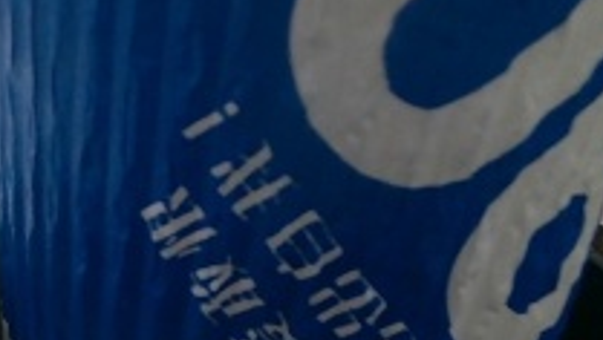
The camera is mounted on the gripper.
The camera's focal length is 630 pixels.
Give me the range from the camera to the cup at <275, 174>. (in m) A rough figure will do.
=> In camera coordinates, the cup at <275, 174> has a depth of 0.05 metres.
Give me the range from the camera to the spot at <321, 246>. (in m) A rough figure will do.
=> In camera coordinates, the spot at <321, 246> has a depth of 0.05 metres.
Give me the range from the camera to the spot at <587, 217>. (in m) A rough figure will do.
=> In camera coordinates, the spot at <587, 217> has a depth of 0.06 metres.
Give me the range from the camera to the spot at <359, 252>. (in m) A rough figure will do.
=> In camera coordinates, the spot at <359, 252> has a depth of 0.05 metres.
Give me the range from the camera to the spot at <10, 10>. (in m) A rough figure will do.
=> In camera coordinates, the spot at <10, 10> has a depth of 0.05 metres.
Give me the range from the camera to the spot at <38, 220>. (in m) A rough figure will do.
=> In camera coordinates, the spot at <38, 220> has a depth of 0.06 metres.
